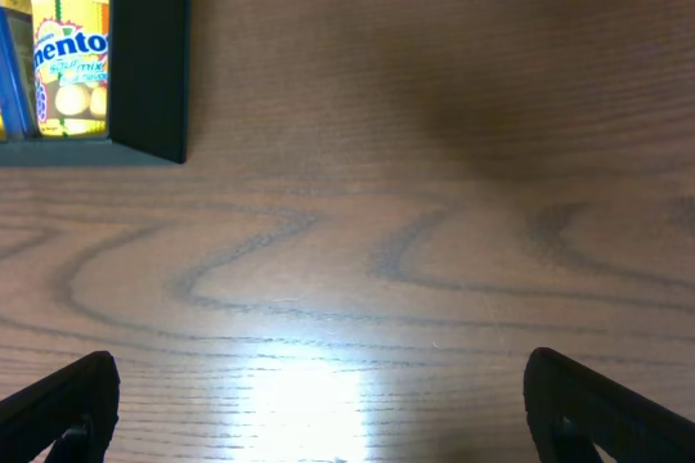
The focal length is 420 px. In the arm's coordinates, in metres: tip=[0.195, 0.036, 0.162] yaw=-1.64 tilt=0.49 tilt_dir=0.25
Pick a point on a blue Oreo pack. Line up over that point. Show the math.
Blue Oreo pack: at (4, 25)
Going straight down, the gripper lands at: (361, 295)
Offset right in the picture ≈ -0.194 m
Offset up in the picture ≈ 0.153 m
Picture right, in the arm's axes = (cos(yaw), sin(yaw)) = (cos(-1.64), sin(-1.64)) = (-0.069, -0.998)
Picture up, in the arm's axes = (-sin(yaw), cos(yaw)) = (0.998, -0.069)
Move = offset right * picture right + offset up * picture up = -0.194 * (-0.069, -0.998) + 0.153 * (0.998, -0.069) = (0.166, 0.183) m
Target = tip + move = (0.195, 0.036) + (0.166, 0.183) = (0.361, 0.219) m
Length of the move = sqrt(0.166^2 + 0.183^2) = 0.247 m
Lined up already (within 0.02 m)? 0.247 >= 0.02, so no
